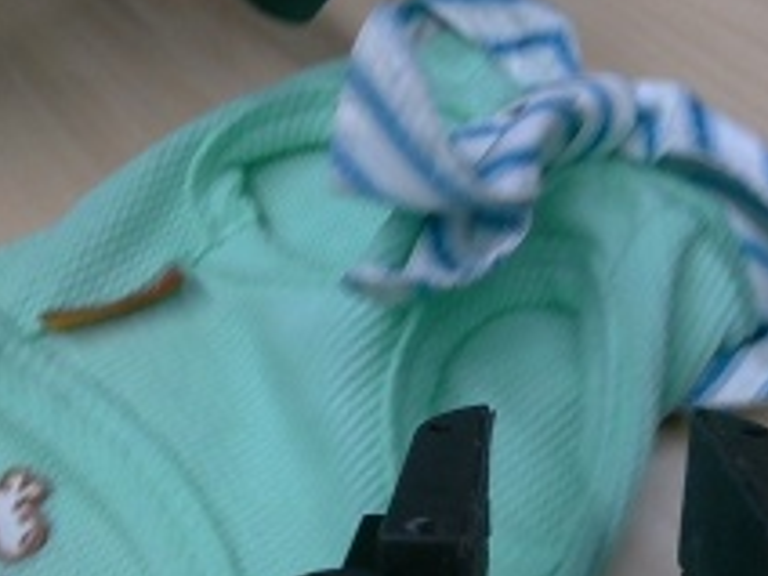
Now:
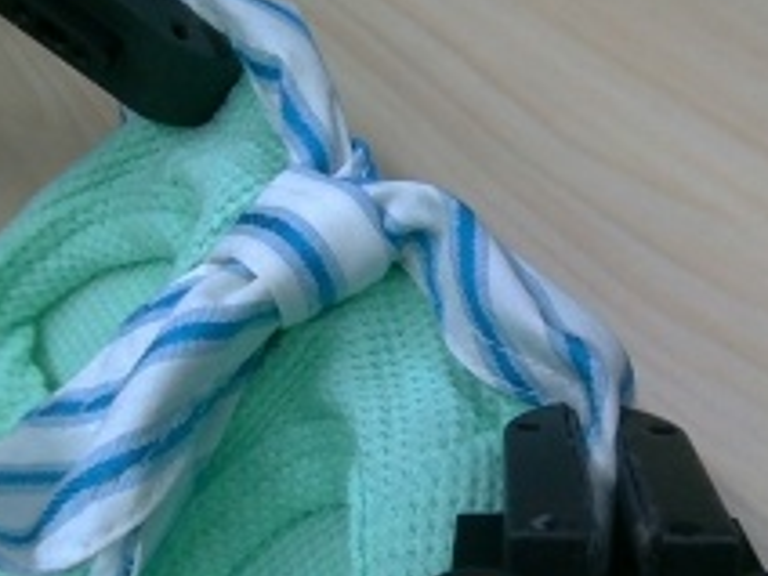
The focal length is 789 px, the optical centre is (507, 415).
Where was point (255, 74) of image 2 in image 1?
moved
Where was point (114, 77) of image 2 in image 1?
moved
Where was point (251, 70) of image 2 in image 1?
out of view
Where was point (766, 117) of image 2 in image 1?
out of view
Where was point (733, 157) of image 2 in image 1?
out of view
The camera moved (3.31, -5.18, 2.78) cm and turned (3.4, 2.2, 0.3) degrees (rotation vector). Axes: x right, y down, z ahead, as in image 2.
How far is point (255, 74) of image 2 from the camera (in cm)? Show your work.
Match in image 1: it moved, so can't triangulate
Depth ≈ 14.0 cm
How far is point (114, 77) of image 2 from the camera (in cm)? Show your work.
Match in image 1: it moved, so can't triangulate
Depth ≈ 14.0 cm
